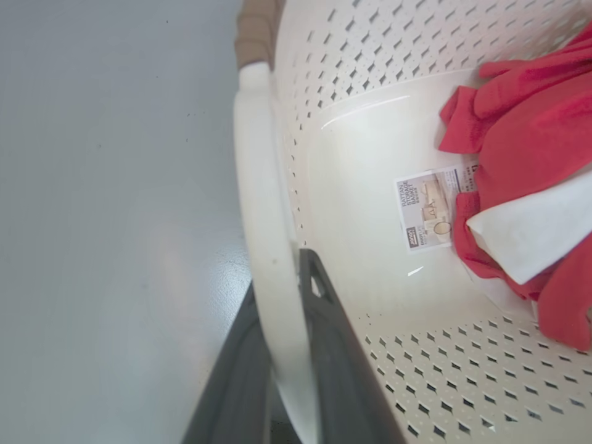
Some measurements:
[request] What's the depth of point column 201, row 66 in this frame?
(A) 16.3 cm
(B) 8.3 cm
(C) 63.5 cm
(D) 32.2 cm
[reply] D
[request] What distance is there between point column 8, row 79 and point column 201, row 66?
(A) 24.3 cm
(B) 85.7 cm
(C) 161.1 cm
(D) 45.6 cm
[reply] A
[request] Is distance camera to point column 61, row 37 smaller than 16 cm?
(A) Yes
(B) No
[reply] B
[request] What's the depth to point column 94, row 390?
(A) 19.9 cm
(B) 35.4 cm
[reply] B
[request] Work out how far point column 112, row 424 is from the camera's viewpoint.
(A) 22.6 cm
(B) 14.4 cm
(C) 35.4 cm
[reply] C
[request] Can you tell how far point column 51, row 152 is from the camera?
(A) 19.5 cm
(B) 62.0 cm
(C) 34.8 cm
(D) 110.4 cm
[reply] C
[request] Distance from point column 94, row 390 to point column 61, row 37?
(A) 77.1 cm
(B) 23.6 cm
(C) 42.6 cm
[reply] C
